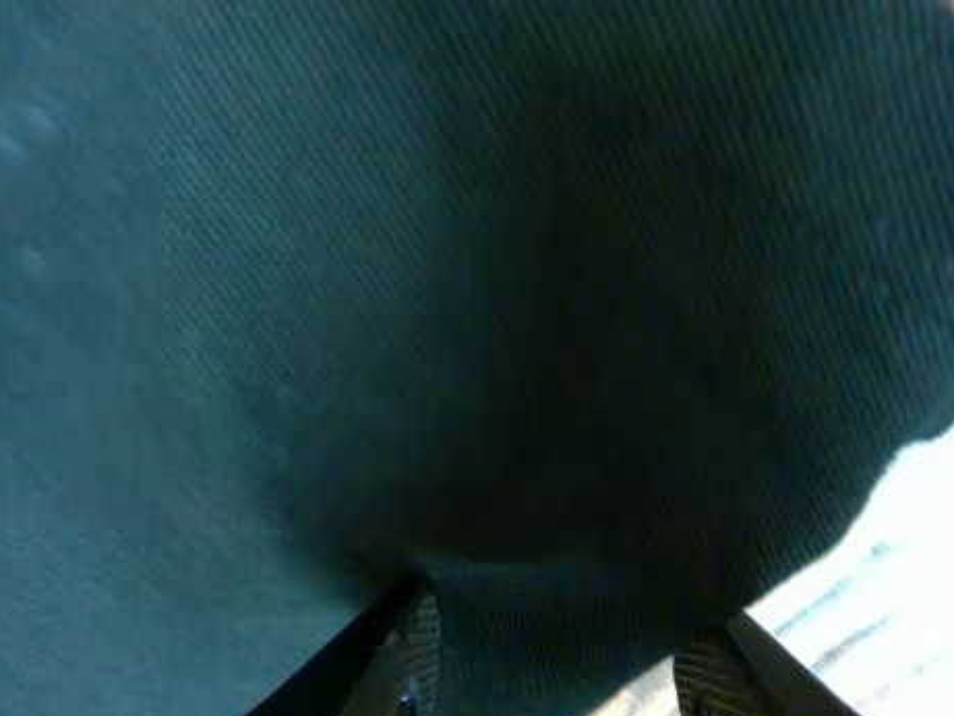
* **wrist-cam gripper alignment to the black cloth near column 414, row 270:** Left 0.016 m, then up 0.049 m
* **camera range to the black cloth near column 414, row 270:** 0.080 m
